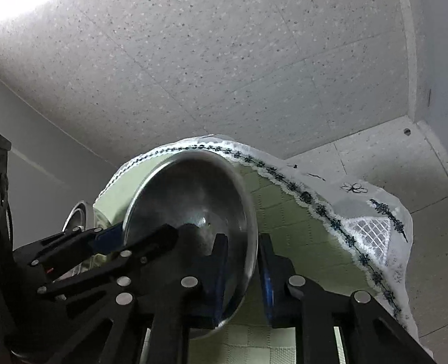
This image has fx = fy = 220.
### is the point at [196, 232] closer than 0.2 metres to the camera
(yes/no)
Yes

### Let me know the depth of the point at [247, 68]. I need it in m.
0.805 metres

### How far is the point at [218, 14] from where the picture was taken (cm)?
61.5 centimetres

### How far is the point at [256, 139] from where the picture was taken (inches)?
45.2 inches

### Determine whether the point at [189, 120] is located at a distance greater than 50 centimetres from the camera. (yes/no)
Yes

